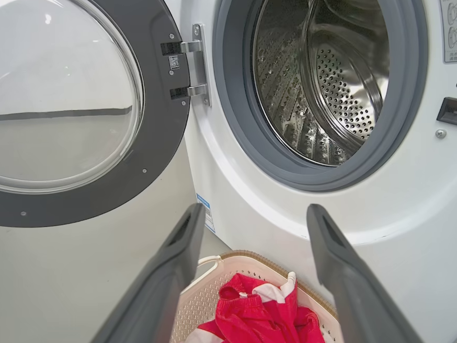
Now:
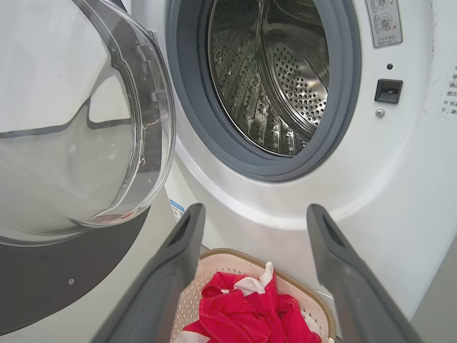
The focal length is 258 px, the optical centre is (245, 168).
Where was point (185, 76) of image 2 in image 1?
[227, 73]
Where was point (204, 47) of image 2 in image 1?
[249, 44]
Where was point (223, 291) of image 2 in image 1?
[241, 294]
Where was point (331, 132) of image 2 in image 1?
[381, 146]
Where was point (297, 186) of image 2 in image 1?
[334, 199]
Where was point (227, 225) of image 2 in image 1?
[254, 230]
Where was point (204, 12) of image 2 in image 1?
[254, 9]
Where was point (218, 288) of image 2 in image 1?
[236, 291]
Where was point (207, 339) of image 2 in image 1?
[220, 341]
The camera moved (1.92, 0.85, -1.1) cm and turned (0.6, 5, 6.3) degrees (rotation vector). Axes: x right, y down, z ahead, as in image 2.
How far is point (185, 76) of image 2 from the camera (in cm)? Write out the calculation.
Match in image 1: (227, 73)
Lens distortion: small
With the camera's turn undone = (227, 73) rotated by (-0.6, -5, -6.3) degrees = (194, 79)
Disparity in x = 194 - 185 = 9 px, too small to triangulate
Depth by eye ≈ 46.6 cm
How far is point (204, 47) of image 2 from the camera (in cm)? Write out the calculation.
Match in image 1: (249, 44)
Lens distortion: small
With the camera's turn undone = (249, 44) rotated by (-0.6, -5, -6.3) degrees = (213, 48)
Disparity in x = 213 - 204 = 9 px, too small to triangulate
Depth by eye ≈ 47.4 cm
